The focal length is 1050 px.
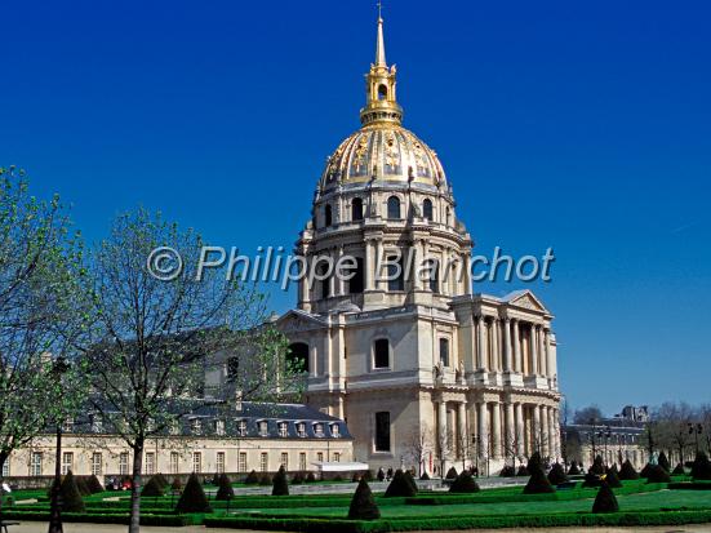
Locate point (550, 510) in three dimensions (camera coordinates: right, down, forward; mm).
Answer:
(7389, 9250, 39885)

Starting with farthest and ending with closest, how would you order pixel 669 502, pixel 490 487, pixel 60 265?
pixel 490 487
pixel 669 502
pixel 60 265

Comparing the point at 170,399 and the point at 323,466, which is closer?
the point at 170,399

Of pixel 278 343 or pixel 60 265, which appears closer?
pixel 60 265

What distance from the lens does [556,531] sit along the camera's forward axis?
32.6 metres

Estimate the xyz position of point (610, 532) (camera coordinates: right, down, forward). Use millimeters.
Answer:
(7710, 8022, 31746)

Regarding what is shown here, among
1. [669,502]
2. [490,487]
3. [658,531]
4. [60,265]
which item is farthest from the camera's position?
[490,487]

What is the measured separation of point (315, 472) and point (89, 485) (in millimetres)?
25963

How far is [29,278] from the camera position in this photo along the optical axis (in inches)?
1021

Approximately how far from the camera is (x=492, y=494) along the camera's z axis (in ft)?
164

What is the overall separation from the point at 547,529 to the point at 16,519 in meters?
19.3

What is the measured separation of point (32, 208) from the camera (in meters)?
26.5

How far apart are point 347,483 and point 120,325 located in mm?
39051

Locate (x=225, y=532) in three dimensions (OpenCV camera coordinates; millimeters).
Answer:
(-4110, 8382, 33103)

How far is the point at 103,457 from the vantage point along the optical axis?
63885 millimetres

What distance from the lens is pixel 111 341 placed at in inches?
1214

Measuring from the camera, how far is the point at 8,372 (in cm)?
2856

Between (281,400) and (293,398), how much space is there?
126 cm

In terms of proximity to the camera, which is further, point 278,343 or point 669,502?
point 669,502

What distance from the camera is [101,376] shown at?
30.4 m

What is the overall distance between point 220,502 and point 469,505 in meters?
10.9

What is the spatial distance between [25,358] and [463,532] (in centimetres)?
1412

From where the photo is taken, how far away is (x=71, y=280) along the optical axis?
27584 millimetres
